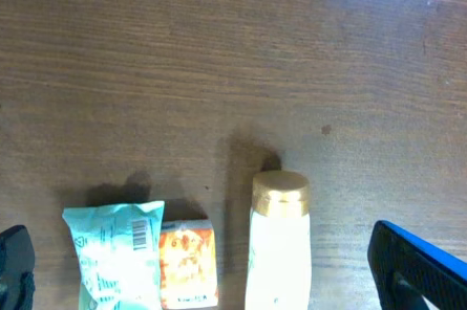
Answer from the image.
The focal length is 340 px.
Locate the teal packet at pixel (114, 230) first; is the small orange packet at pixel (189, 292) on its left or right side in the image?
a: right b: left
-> a
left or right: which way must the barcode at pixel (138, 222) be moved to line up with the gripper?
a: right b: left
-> a
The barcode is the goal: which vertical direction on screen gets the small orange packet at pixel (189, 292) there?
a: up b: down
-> a
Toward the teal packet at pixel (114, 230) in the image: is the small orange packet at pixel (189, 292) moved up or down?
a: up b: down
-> a
